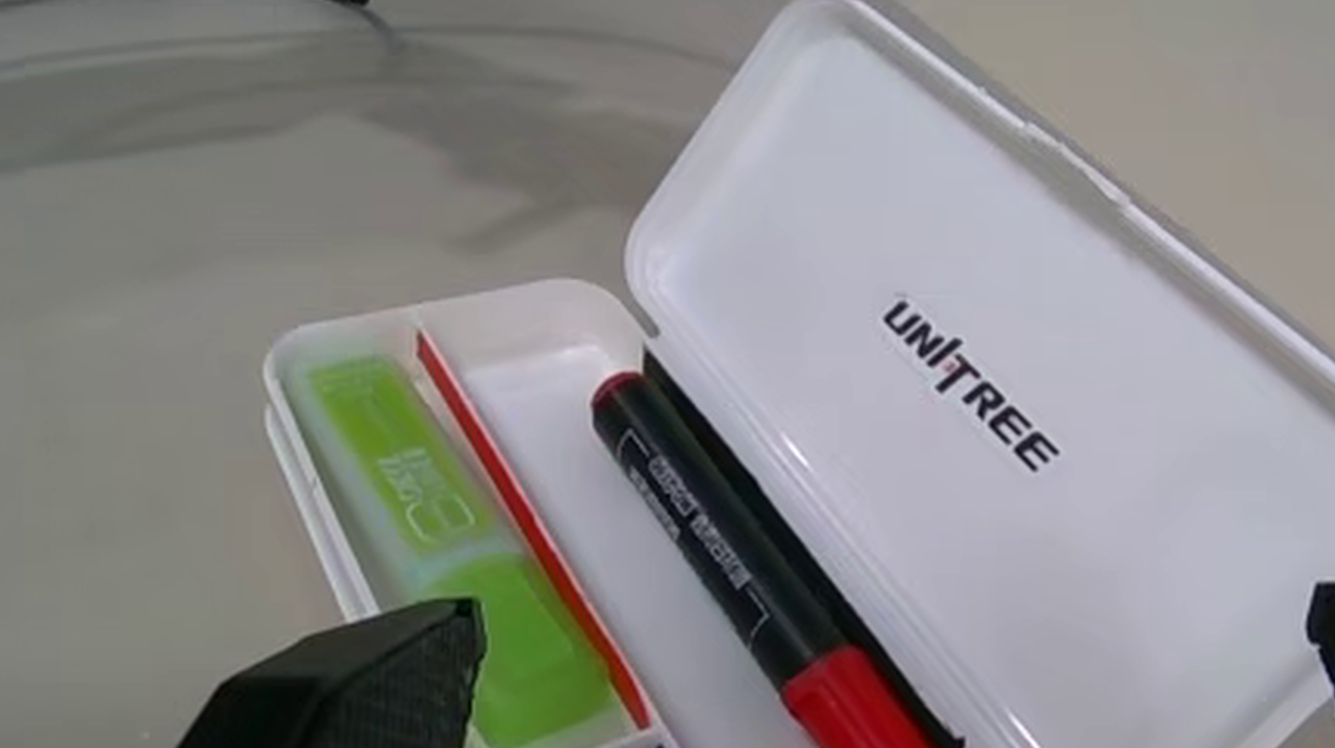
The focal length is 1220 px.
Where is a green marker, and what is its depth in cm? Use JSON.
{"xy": [423, 519], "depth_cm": 25.0}
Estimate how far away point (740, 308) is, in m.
0.301
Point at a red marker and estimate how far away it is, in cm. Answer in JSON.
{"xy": [830, 684], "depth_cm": 23.2}
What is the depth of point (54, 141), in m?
0.367
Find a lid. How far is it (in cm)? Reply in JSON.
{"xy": [1063, 460], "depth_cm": 25.1}
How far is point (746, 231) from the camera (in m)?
0.307
